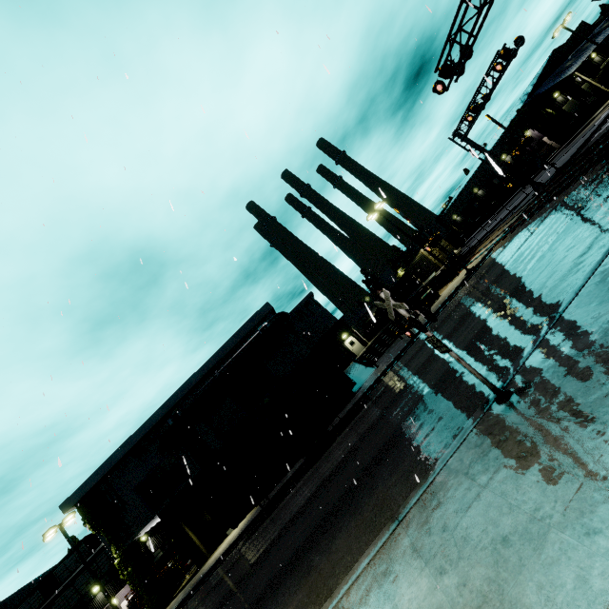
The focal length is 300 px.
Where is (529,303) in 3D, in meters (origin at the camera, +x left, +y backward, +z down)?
(-6.44, -8.72, -0.04)

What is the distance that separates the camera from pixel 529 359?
225 inches

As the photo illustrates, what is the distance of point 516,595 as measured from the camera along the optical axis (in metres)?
2.73

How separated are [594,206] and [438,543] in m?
12.5

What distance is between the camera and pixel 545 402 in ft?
14.4

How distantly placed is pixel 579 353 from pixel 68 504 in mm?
31847

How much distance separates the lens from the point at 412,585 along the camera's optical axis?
3.85 m

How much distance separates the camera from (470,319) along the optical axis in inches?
512

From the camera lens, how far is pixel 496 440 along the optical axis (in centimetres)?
468

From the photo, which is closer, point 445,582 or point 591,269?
point 445,582

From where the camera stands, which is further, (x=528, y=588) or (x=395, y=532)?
(x=395, y=532)

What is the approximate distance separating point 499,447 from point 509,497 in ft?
3.18

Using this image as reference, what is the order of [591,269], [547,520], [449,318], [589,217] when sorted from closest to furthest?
[547,520] → [591,269] → [589,217] → [449,318]

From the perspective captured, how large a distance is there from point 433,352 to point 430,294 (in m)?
14.2

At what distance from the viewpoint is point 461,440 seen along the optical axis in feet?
18.0

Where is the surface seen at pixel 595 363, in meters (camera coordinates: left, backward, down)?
(-3.96, -4.14, 0.81)

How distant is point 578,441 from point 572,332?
2534 millimetres

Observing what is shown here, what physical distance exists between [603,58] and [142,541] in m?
82.9

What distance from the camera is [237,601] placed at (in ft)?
33.3

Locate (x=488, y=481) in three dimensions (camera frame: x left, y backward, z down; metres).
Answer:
(-2.50, -4.14, 2.40)

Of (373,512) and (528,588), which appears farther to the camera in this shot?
(373,512)

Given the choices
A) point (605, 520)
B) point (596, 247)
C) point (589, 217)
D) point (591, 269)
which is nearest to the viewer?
point (605, 520)

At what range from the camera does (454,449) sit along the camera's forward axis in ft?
17.8
